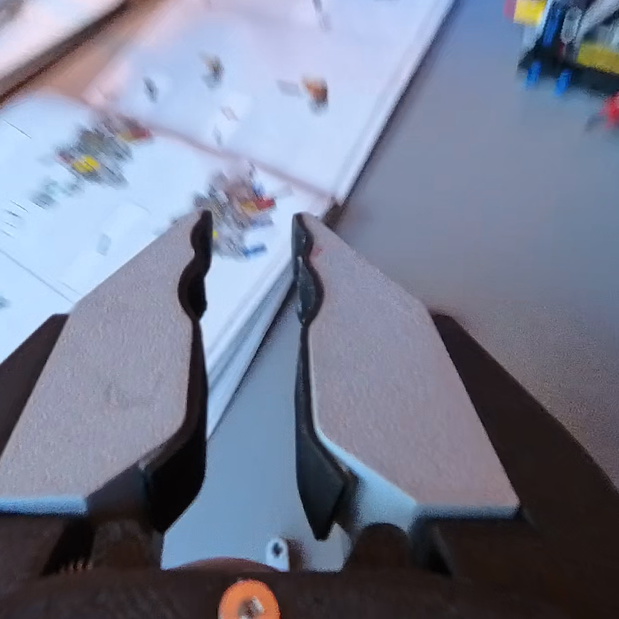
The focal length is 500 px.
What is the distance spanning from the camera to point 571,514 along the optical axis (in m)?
0.069

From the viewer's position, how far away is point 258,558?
20.1 centimetres

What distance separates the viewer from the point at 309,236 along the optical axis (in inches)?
4.65

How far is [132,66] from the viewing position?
323 mm

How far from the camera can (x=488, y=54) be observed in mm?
312

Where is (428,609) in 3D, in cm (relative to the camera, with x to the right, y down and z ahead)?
(1.1, 2.9, 5.5)

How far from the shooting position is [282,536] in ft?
0.669

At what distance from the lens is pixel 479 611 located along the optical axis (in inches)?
2.19

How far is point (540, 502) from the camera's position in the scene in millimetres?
70

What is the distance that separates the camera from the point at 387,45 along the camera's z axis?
31.6 cm
